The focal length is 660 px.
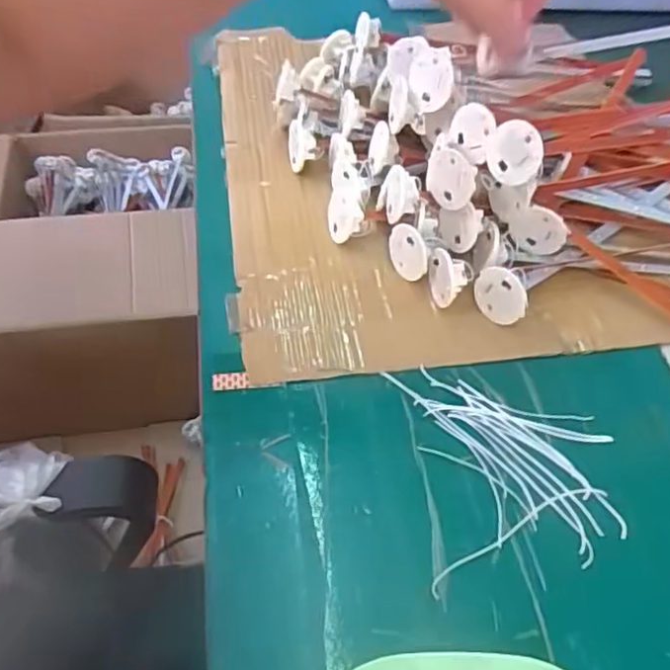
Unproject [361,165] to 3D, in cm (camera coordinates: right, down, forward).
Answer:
(2.0, -12.6, 50.8)

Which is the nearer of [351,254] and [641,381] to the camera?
[641,381]

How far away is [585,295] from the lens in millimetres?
454

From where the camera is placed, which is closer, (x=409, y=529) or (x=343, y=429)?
(x=409, y=529)

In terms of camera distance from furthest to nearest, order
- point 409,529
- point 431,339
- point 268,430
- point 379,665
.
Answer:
1. point 431,339
2. point 268,430
3. point 409,529
4. point 379,665

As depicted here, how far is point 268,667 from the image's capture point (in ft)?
0.967

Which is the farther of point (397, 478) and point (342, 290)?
point (342, 290)

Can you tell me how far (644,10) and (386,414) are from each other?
669 millimetres

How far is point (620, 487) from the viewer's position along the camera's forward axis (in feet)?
1.180

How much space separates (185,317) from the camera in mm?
1007

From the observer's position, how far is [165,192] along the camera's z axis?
130.9cm

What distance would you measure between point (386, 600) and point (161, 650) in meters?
0.377

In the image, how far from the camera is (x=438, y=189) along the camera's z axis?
450mm

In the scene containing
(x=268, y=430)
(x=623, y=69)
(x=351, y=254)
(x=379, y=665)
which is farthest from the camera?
(x=623, y=69)

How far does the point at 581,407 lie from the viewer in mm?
394

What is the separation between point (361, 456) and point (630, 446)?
0.158 m

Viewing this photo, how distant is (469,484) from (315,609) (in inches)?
4.29

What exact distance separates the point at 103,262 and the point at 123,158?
0.341 m

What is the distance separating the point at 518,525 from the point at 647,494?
77mm

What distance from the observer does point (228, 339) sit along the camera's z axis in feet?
1.411

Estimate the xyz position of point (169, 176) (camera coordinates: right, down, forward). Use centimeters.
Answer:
(-31.8, -30.0, 130.3)

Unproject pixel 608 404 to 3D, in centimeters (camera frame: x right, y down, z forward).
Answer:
(16.8, 4.4, 39.7)

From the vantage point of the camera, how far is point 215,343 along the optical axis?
1.407ft
